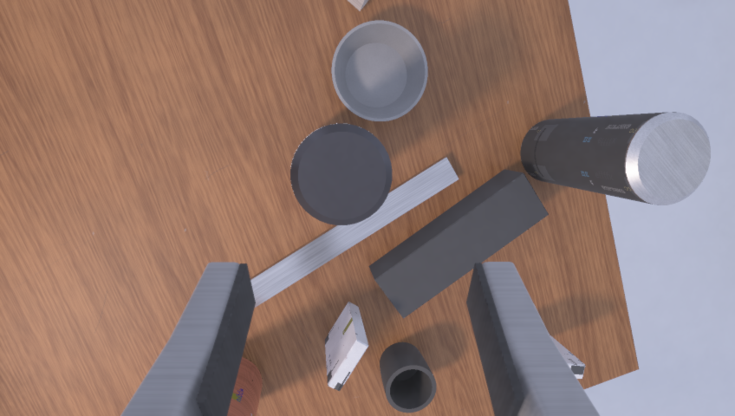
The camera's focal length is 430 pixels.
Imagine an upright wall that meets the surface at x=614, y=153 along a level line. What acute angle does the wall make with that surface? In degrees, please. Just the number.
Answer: 0
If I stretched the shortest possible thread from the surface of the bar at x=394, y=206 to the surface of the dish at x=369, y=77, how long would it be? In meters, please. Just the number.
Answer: 0.052
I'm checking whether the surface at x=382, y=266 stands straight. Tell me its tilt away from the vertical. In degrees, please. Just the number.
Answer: 0
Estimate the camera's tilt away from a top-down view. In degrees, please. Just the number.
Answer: 12
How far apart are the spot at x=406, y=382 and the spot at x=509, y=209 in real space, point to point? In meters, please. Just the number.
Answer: 0.179
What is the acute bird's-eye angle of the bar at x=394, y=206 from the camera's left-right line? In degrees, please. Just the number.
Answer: 31
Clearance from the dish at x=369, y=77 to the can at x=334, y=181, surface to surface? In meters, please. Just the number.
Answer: 0.013
